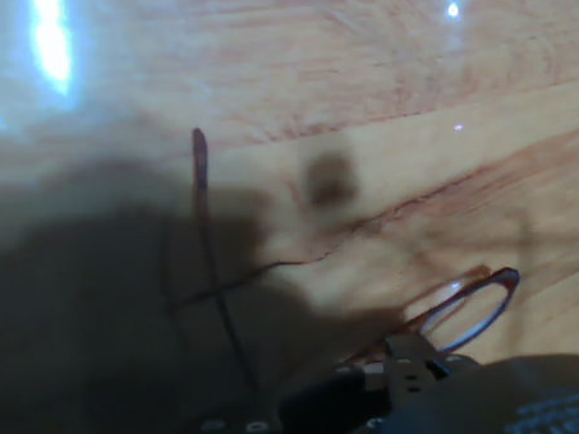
Q: So which is further, pixel (387, 118) or pixel (157, 8)?
A: Pixel (387, 118).
Q: Is pixel (344, 50) or is pixel (63, 141) the farther one from the camera?
A: Pixel (344, 50) is deeper.
Q: What is the depth value of pixel (65, 91)?
A: Looks like 0.212 meters.
Q: What's the distance from my viewpoint to pixel (70, 258)?
A: Close to 0.220 meters.
